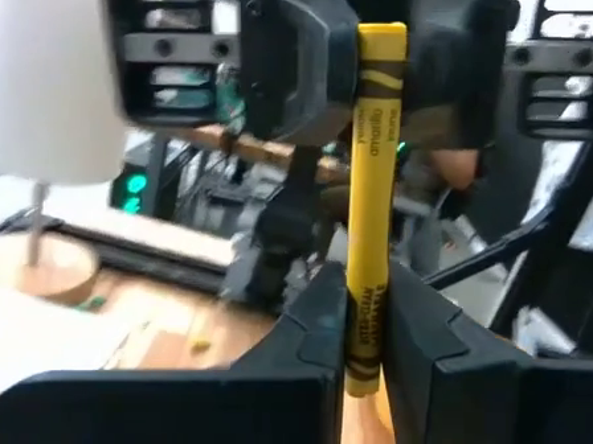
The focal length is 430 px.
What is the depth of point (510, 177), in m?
3.353
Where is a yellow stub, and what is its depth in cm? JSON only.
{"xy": [381, 36], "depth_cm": 7.4}
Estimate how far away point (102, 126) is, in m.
0.438
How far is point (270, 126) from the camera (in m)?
0.144
